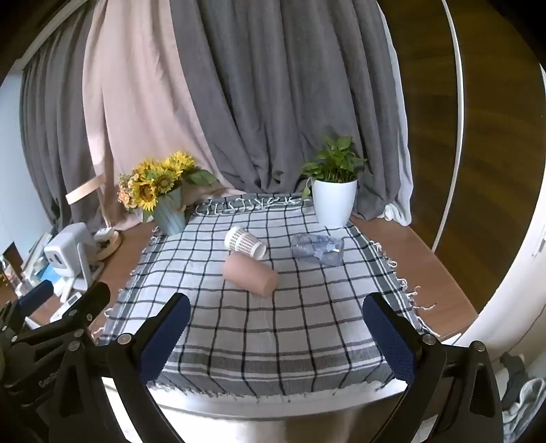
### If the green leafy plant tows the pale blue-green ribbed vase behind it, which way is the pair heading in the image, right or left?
Right.

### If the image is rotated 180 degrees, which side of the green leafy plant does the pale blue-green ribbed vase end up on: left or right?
Right.

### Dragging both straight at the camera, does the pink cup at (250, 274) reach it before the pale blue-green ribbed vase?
Yes.

